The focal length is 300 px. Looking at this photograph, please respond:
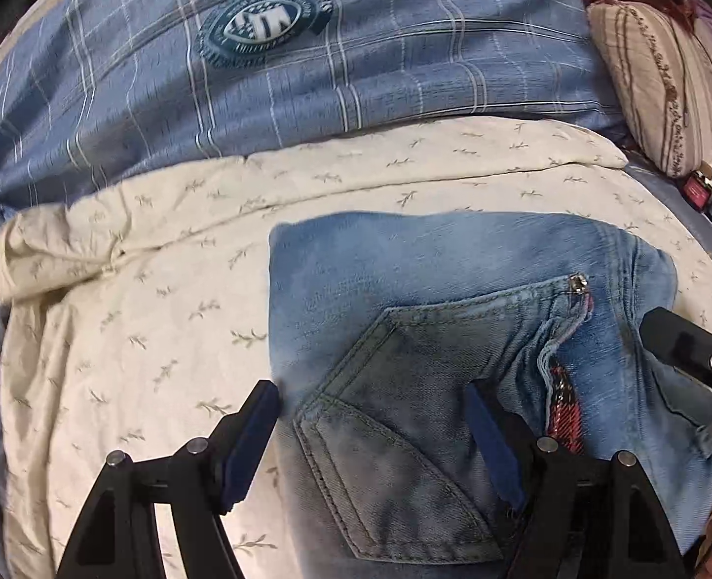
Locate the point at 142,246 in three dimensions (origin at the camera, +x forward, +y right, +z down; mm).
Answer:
(259, -225, -49)

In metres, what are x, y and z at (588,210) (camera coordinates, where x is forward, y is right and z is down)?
(0.214, 0.215, -0.078)

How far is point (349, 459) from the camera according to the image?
0.330ft

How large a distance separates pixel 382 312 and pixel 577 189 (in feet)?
0.855

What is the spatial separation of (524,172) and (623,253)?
0.181m

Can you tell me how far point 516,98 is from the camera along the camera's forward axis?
0.299 meters

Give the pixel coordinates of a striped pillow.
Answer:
(665, 69)

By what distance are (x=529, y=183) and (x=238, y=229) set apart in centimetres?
27.4

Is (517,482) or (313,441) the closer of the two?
(517,482)

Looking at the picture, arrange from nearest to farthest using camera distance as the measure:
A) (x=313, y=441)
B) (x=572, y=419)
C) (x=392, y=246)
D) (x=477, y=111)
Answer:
(x=572, y=419)
(x=313, y=441)
(x=392, y=246)
(x=477, y=111)

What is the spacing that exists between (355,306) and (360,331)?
10 mm

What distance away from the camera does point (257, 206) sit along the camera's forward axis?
0.258 meters

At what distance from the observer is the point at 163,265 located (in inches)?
9.45

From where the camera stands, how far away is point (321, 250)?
141mm

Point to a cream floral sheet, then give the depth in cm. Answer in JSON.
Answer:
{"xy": [137, 281], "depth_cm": 23.2}

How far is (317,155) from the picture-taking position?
0.961ft

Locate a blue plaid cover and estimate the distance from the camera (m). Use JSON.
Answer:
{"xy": [321, 55], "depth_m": 0.269}

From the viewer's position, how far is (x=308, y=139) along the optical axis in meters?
0.305

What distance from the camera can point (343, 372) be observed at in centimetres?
11.8
